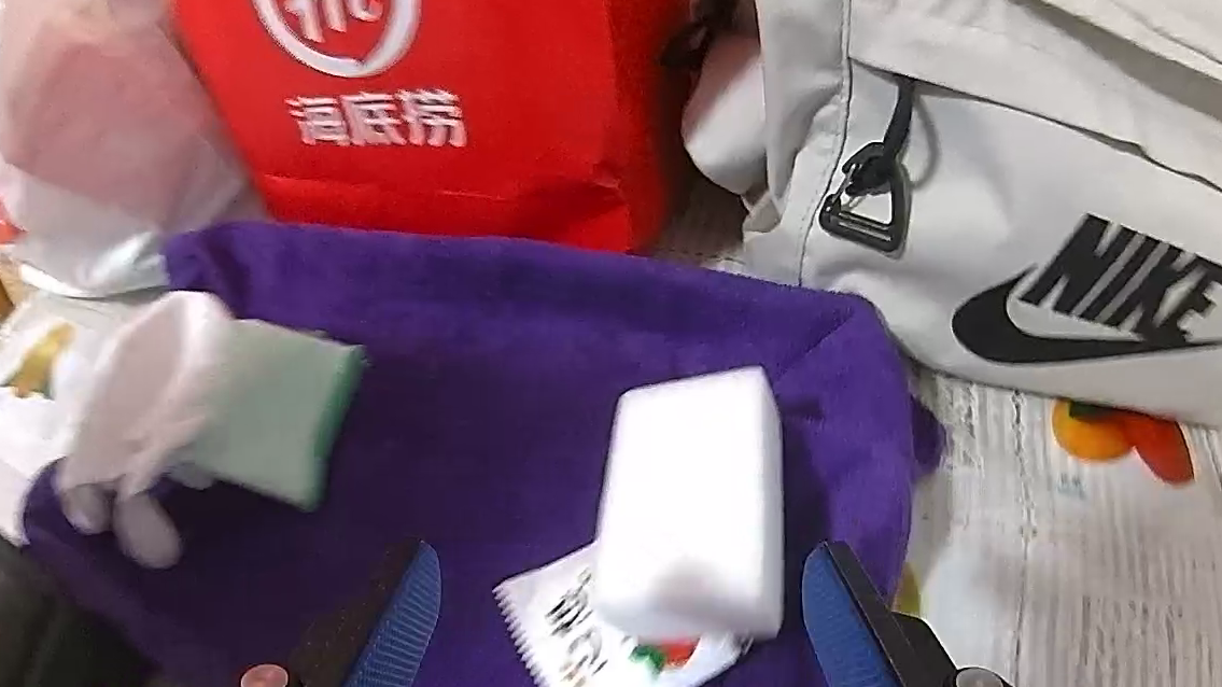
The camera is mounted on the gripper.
Left/right direction to push the purple towel located at (503, 349) to the white foam block located at (689, 523): right.
Horizontal move in the image needed to bring the white plastic bag located at (84, 135) to the white foam block located at (689, 523): right.
Pushing the white foam block located at (689, 523) to the purple towel located at (503, 349) moves it, in depth from the camera, farther
